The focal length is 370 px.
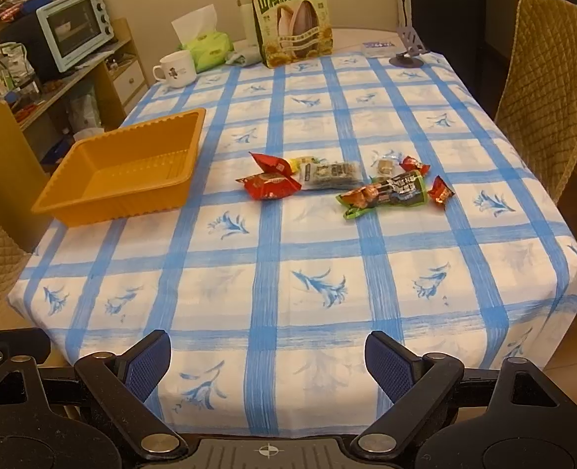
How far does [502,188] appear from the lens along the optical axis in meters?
0.456

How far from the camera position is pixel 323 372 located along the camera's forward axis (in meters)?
0.318

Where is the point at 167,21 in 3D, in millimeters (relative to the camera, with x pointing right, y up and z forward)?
(-533, 978, 1419)

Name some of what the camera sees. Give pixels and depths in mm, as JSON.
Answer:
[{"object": "empty orange tray", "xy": [169, 195], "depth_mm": 485}, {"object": "large seed box", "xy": [294, 19], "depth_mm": 799}]

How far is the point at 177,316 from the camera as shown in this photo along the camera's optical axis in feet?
1.247

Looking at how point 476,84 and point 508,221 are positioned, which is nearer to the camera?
point 508,221

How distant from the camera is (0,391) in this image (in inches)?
2.39

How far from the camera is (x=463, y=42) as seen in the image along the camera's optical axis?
1103mm

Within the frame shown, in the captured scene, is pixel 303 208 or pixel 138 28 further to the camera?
pixel 138 28

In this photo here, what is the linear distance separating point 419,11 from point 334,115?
2.592ft

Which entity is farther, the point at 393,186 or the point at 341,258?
the point at 393,186

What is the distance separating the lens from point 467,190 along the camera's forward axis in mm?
463

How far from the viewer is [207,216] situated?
19.31 inches

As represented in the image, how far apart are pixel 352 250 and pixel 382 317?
92 millimetres

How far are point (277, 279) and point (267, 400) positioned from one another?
0.135m

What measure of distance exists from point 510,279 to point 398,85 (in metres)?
0.508

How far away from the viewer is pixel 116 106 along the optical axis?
1404 millimetres

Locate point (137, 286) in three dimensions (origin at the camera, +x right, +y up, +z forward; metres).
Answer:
(-0.181, -0.062, 0.419)
